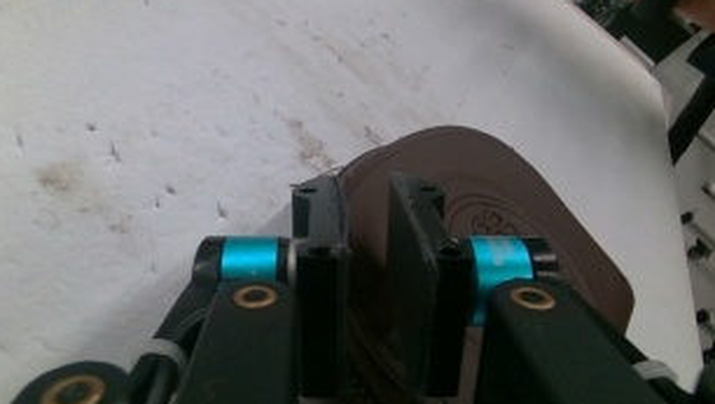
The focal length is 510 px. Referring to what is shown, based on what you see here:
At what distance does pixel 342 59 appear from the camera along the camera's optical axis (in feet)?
0.681

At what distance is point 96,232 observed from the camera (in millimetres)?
108

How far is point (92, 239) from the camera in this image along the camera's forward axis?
0.107 m

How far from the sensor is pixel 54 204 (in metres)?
0.107

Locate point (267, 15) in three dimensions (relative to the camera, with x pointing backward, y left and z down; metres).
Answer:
(-0.198, 0.036, -0.073)

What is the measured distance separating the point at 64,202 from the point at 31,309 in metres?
0.026

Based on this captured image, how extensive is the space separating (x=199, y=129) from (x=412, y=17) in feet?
0.547

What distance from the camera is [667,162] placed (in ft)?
1.151

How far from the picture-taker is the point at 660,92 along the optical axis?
18.00 inches

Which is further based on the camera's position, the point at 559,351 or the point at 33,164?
the point at 33,164

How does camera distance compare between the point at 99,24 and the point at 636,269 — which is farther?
the point at 636,269

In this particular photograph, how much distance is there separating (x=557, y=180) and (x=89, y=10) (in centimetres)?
20.6

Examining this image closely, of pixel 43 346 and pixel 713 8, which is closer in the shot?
pixel 43 346

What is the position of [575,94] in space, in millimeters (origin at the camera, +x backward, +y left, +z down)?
(-336, -138, -68)

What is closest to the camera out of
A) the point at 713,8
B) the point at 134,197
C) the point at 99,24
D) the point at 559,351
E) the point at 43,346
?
the point at 559,351

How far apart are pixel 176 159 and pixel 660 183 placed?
295 millimetres

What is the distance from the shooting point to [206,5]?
181 mm

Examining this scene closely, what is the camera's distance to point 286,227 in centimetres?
13.8

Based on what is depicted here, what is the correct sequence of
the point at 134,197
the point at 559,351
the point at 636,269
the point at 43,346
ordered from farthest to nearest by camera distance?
the point at 636,269 → the point at 134,197 → the point at 43,346 → the point at 559,351

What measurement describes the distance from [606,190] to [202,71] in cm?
21.1

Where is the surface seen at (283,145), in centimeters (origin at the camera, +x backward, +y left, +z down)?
(-15.8, 2.3, -1.7)

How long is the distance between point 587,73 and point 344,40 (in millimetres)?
235

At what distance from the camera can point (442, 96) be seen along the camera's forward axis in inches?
9.26
